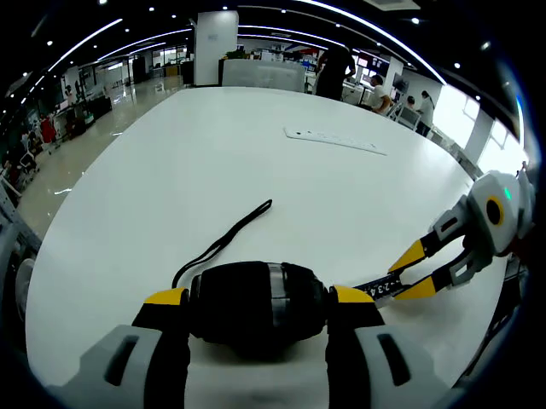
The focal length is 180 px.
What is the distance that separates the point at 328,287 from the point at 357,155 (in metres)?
0.319

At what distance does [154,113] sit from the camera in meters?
0.506

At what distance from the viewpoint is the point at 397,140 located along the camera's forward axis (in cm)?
51.9

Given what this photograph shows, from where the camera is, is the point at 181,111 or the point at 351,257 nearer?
the point at 351,257

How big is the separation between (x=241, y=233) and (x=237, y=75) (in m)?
1.066

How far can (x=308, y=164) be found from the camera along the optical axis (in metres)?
0.309

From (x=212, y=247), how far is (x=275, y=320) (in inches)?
4.85

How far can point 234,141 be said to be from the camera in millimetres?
349

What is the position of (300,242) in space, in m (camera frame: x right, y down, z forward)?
(0.042, 0.035, 0.200)

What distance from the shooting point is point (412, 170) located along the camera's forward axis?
36.2cm

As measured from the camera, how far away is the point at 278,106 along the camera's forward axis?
0.554 meters

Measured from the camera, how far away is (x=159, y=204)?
8.73 inches

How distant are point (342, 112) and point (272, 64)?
1.923ft

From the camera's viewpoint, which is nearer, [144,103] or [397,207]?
[397,207]

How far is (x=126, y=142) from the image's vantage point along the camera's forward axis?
35.5cm

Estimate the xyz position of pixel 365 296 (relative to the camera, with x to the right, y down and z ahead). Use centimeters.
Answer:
(6.1, 5.1, 8.7)

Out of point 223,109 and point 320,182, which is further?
point 223,109

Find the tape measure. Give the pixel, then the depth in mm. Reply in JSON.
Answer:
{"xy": [256, 302], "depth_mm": 81}
